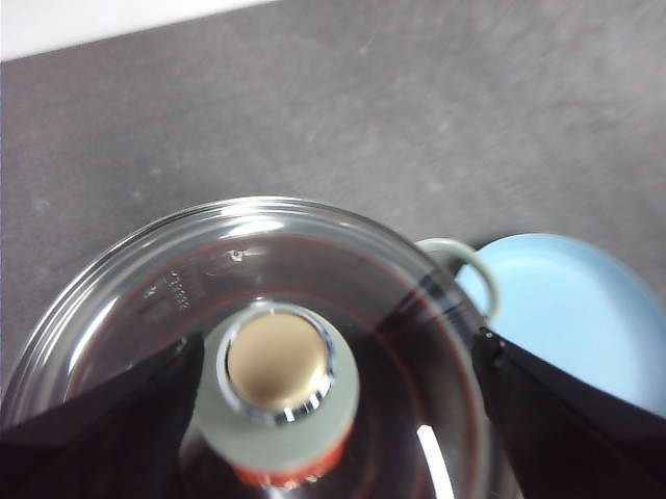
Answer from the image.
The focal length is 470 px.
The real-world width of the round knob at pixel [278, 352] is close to 1.6 in.
